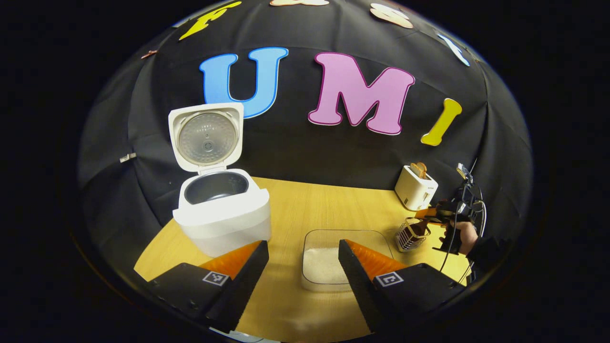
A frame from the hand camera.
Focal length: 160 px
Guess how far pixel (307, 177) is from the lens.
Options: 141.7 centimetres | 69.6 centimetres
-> 69.6 centimetres
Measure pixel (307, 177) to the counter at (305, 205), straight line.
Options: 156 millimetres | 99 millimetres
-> 156 millimetres
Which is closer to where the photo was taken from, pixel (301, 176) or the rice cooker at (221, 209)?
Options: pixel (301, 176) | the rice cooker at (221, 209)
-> the rice cooker at (221, 209)
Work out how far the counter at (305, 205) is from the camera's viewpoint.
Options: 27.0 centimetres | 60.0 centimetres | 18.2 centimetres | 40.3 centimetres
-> 60.0 centimetres
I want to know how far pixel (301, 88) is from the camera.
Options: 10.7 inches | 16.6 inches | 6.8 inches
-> 16.6 inches
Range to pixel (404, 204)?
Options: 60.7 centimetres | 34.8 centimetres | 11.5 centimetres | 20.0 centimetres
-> 60.7 centimetres
